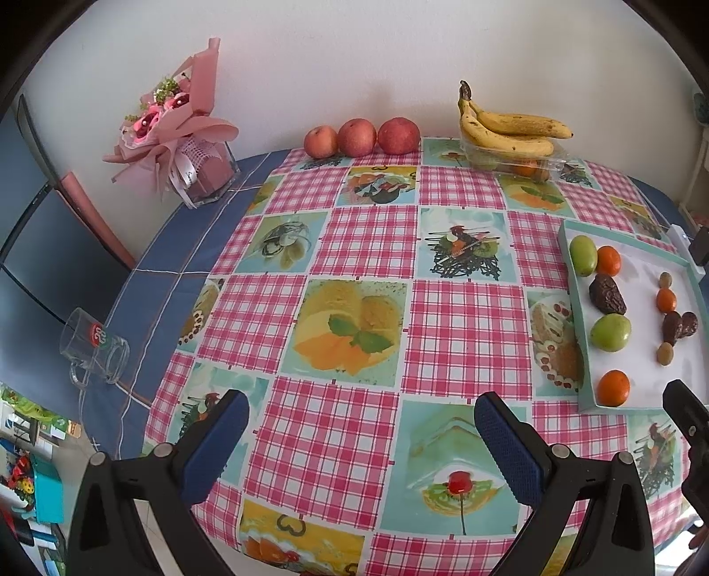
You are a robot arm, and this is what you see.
**Estimate the true distance between point column 296, row 527 and point column 154, row 315. Reply in plain English.**
Estimated: 37.1 cm.

**Estimate the true distance between point column 164, row 138 and point column 259, row 419. Reply in plain English.**
Estimated: 46.1 cm.

**Estimate the true distance between point column 375, row 148 and point column 387, row 327. Reply in plain English.**
Estimated: 39.6 cm.

**How far away does point column 296, row 527 sit from the point where this was shot? Reply in plain English.**
17.2 cm.

**Estimate depth: point column 415, row 324. Reply in plain English.**
Maybe 26.0 cm.

